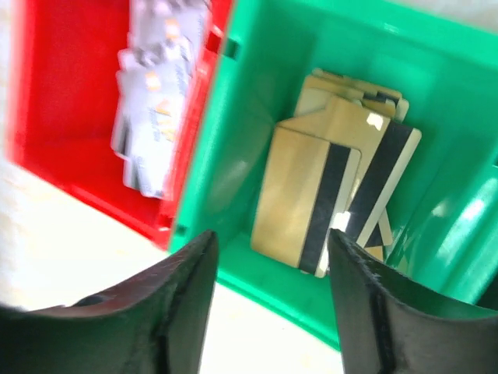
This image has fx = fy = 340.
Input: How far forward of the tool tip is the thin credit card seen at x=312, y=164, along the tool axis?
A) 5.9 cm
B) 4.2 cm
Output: A)
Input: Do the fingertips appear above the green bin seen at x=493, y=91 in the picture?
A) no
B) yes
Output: A)
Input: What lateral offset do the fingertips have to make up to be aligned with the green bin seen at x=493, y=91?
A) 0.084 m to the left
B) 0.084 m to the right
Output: B)
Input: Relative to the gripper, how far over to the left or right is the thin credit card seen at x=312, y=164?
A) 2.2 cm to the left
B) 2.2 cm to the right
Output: B)
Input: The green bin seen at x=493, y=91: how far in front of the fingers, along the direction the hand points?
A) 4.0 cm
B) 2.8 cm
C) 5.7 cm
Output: B)
